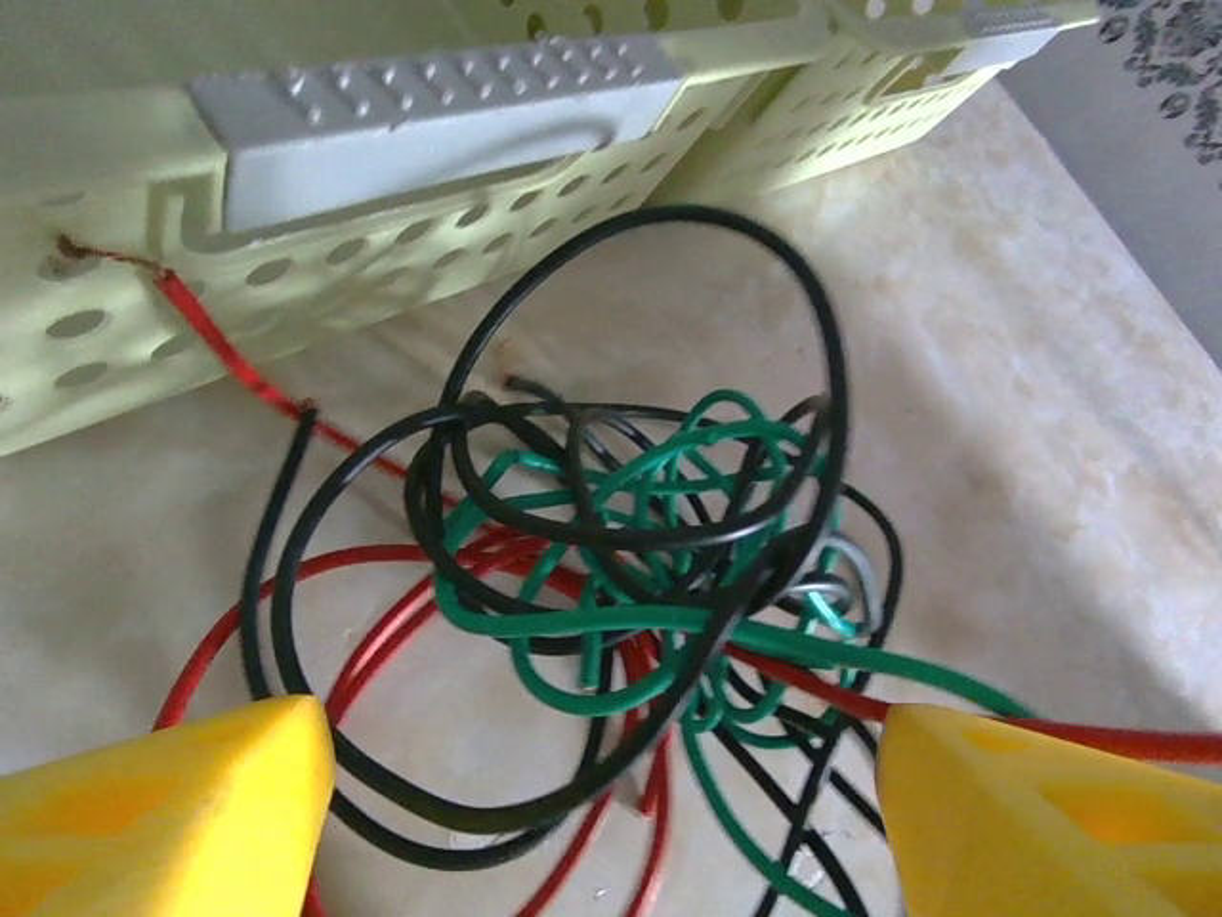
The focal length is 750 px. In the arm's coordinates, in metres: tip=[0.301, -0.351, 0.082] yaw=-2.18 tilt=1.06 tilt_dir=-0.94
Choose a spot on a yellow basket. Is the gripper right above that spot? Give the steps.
Yellow basket: pixel (111, 163)
Where the gripper would land: (437, 789)
Gap right in the image ≈ -0.066 m
Gap up in the image ≈ 0.043 m
Image right, in the arm's axes = (cos(yaw), sin(yaw)) = (cos(-2.18), sin(-2.18)) = (-0.572, -0.820)
Image up, in the arm's axes = (-sin(yaw), cos(yaw)) = (0.820, -0.572)
Move = gap right * image right + gap up * image up = -0.066 * (-0.572, -0.820) + 0.043 * (0.820, -0.572) = (0.073, 0.030) m
Goal = tip + move = (0.301, -0.351) + (0.073, 0.030) = (0.374, -0.321) m
Length of the move = sqrt(0.073^2 + 0.030^2) = 0.079 m
Lined up (within 0.02 m)? 0.079 >= 0.02, so no
